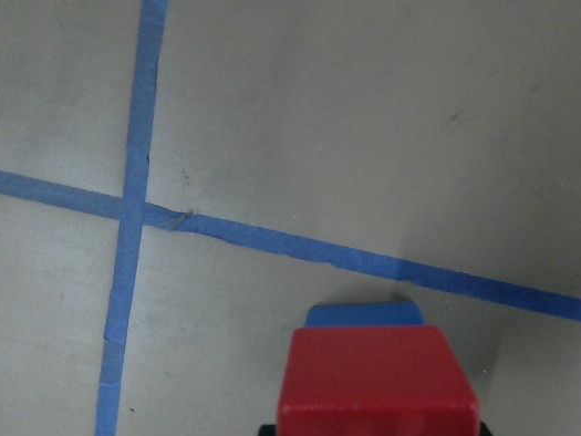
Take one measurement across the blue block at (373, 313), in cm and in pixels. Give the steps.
Physical span ≈ 4.7 cm
Opposite edges: (306, 315), (419, 312)
Apparent span = sqrt((419 - 306)^2 + (315 - 312)^2) = 113 px
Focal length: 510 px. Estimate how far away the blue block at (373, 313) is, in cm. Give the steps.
Distance from the camera = focal length * physical span / apparent span = 510 * 4.7 / 113 = 21.2 cm
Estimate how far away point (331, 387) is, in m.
0.139
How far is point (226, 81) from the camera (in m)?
0.204
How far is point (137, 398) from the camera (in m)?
0.242
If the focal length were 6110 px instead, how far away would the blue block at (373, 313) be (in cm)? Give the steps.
Distance from the camera = focal length * physical span / apparent span = 6110 * 4.7 / 113 = 254.1 cm
